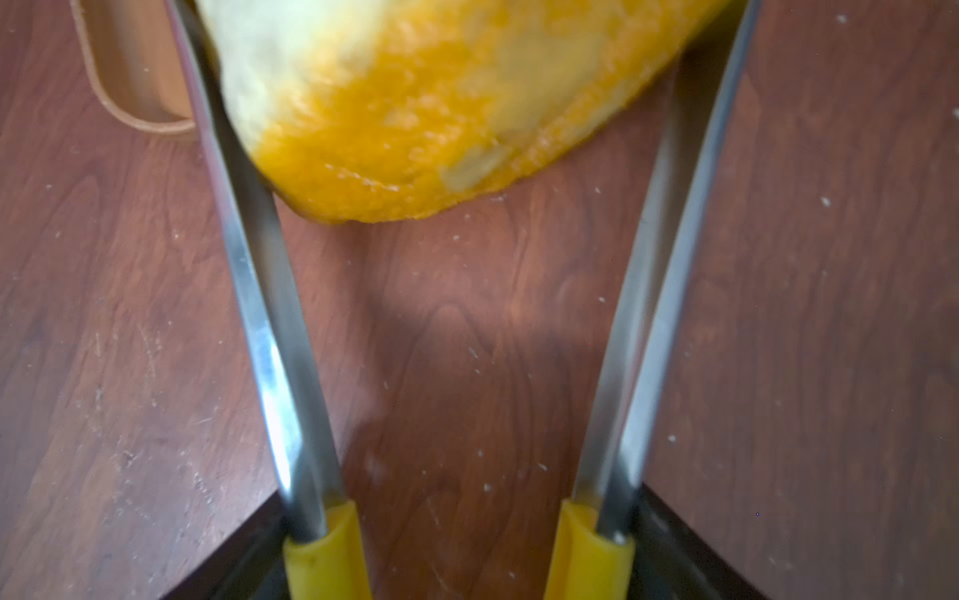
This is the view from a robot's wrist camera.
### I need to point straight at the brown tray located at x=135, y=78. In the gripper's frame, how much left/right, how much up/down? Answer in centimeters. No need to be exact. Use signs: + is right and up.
(-12, 10)

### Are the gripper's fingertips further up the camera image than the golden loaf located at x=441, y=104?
no

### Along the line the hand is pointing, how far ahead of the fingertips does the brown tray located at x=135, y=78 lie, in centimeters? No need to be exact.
8

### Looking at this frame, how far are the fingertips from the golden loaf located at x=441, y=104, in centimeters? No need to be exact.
9

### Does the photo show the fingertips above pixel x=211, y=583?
yes

